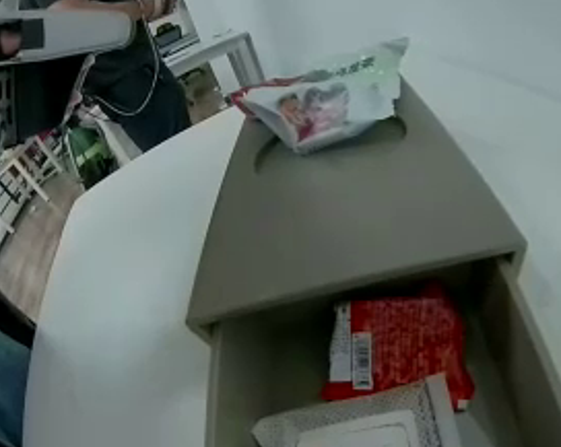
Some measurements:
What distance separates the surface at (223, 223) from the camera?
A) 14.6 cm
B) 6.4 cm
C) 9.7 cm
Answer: A
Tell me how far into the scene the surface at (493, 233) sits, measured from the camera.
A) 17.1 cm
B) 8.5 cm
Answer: B
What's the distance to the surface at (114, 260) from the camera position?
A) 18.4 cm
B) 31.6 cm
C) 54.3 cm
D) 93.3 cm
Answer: B
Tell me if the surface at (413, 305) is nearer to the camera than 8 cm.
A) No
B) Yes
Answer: A
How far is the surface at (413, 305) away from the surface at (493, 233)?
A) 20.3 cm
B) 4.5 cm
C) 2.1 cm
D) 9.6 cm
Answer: B
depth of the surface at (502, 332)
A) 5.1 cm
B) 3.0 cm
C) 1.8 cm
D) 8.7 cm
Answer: D
